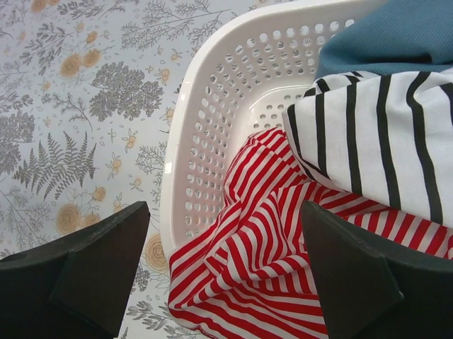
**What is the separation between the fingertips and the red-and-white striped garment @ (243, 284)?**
Around 0.061 metres, I'd say.

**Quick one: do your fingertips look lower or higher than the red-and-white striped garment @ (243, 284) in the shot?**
The fingertips are higher in the shot.

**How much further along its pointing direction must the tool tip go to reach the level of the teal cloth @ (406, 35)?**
The teal cloth @ (406, 35): 0.109 metres.

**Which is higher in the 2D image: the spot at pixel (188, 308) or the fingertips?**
In the 2D image, the fingertips appear higher than the spot at pixel (188, 308).

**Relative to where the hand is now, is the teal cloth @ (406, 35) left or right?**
Should be right.

